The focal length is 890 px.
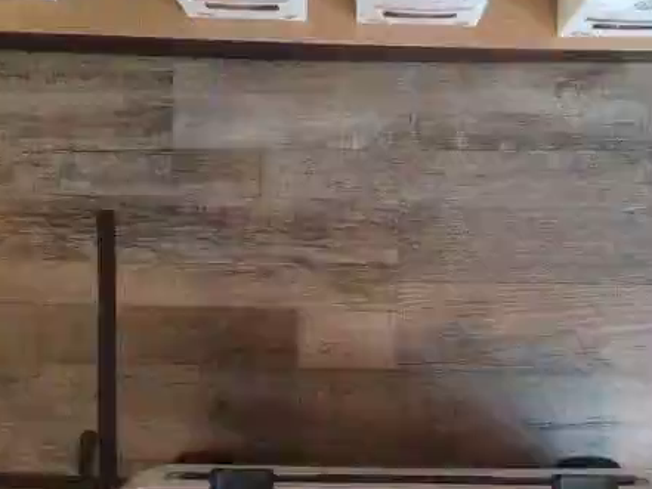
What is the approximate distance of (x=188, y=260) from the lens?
3.183 ft

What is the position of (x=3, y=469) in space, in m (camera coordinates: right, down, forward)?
(-0.348, 0.243, 0.964)

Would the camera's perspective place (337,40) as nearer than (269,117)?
Yes

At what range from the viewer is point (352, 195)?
3.168 ft

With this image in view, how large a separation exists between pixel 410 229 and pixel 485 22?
0.223 meters

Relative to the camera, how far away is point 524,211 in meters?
0.957

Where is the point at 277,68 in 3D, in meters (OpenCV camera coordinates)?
(-0.053, -0.190, 0.977)

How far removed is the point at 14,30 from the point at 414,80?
1.362 ft

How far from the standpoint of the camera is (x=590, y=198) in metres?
0.955

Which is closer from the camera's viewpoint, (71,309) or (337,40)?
(337,40)

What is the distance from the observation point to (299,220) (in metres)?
0.967

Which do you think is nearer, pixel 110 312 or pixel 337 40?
pixel 337 40

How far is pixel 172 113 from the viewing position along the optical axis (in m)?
0.979

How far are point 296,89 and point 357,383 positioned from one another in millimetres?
325

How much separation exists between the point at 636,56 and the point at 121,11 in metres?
0.534

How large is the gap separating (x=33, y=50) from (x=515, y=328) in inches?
23.64

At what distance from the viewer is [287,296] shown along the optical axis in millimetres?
963

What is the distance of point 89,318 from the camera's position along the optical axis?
3.186 feet

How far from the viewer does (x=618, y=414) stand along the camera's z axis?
37.15 inches

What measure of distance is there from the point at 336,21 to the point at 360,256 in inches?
9.58

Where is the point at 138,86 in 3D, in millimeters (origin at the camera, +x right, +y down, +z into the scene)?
(-203, -171, 982)
